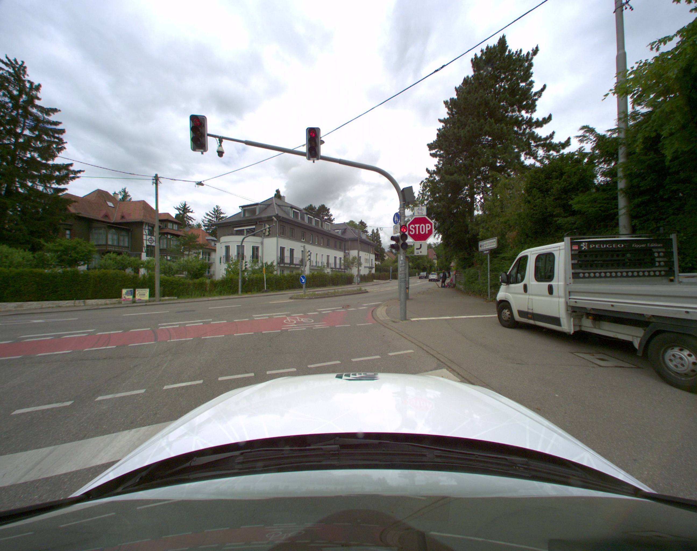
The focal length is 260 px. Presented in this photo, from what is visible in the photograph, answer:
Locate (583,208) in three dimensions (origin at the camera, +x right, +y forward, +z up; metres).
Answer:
(6.59, 7.49, 1.86)

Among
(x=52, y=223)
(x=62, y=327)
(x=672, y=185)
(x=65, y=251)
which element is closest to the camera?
(x=672, y=185)

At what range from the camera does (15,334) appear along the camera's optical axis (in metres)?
7.63

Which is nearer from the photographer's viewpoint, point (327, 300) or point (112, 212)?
point (327, 300)

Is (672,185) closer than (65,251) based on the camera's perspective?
Yes

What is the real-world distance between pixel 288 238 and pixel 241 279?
13.4 metres

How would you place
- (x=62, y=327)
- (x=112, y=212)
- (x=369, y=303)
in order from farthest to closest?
(x=112, y=212) → (x=369, y=303) → (x=62, y=327)

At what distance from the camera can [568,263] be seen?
5.10 meters

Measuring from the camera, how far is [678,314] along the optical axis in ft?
10.8

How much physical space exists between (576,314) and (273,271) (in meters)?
31.2

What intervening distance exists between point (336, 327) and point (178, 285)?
2096cm

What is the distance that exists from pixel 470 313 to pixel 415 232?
3.79 metres

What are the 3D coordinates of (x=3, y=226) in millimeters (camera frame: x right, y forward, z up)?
(-33516, 24975, 4433)

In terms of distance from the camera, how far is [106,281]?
2004 cm

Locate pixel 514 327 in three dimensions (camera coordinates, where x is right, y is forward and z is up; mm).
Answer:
(4461, 7209, -1465)

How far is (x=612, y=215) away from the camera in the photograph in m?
7.45

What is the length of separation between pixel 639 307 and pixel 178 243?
185 ft

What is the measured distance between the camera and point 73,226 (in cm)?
3789

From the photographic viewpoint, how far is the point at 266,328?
7.49 metres

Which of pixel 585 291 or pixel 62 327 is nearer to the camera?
pixel 585 291

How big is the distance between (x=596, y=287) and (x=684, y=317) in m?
1.25

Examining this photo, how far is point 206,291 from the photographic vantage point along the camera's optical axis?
946 inches

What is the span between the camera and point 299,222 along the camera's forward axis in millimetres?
39459
